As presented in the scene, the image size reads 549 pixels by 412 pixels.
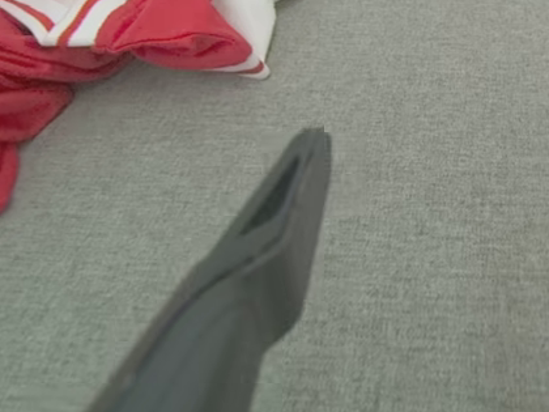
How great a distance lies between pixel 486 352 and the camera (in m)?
0.17

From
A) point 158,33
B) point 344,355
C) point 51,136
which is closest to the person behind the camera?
point 344,355

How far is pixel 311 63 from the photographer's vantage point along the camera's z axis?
0.892 ft

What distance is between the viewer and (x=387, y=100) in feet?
0.80

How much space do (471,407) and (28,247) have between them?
14.8 centimetres

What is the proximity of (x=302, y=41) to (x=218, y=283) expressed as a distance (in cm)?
22.1

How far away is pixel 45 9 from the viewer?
27.0cm

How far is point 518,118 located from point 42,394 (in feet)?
0.57

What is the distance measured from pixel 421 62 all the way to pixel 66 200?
144mm

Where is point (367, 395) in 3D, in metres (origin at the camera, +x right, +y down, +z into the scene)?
(0.025, 0.050, 0.171)

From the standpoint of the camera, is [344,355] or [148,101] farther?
[148,101]

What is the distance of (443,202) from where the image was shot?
0.20 meters

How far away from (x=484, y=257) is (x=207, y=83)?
141mm

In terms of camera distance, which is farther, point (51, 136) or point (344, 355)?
point (51, 136)

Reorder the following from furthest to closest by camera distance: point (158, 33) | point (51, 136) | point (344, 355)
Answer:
1. point (51, 136)
2. point (158, 33)
3. point (344, 355)

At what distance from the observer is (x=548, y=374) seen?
0.16 m

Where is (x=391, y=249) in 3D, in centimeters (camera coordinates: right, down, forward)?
(3.6, 1.4, 19.7)

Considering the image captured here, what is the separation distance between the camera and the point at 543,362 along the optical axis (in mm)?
164

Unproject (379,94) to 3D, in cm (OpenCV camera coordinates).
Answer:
(4.1, -4.4, 24.8)

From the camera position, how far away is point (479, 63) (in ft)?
0.83

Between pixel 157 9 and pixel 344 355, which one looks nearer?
pixel 344 355

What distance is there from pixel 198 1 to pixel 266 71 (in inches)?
1.51

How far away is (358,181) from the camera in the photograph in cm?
21.9
